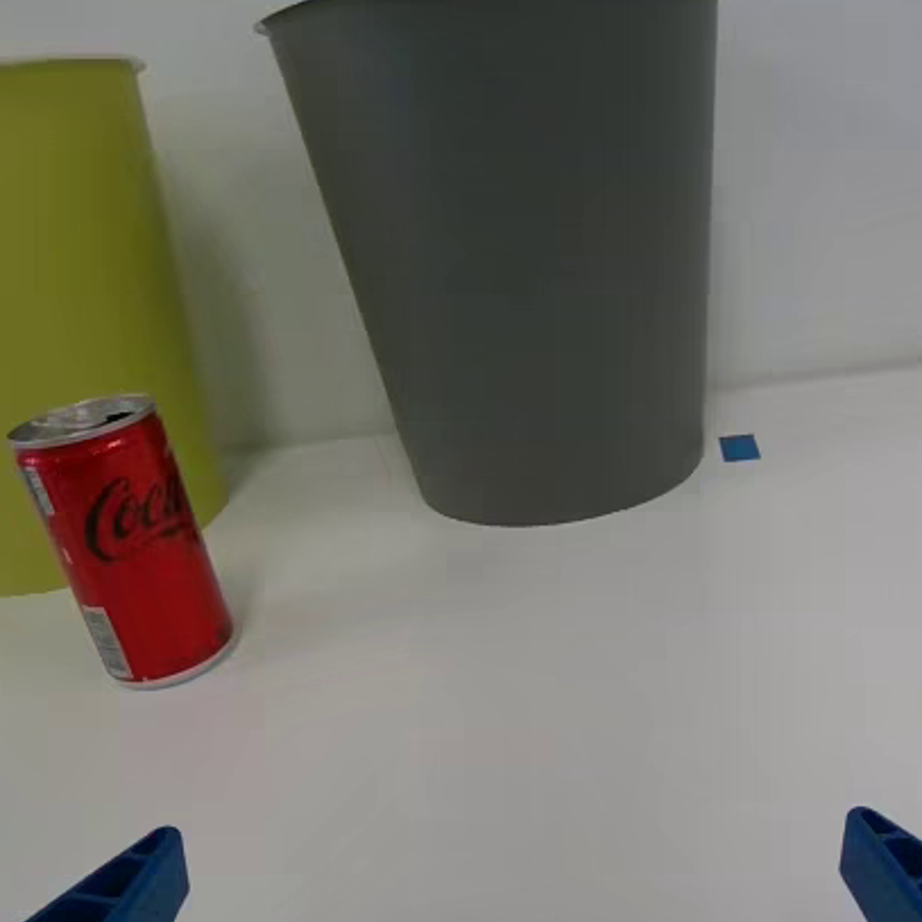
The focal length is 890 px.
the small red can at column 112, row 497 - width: 4.9 cm
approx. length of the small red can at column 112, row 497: 11.0 cm
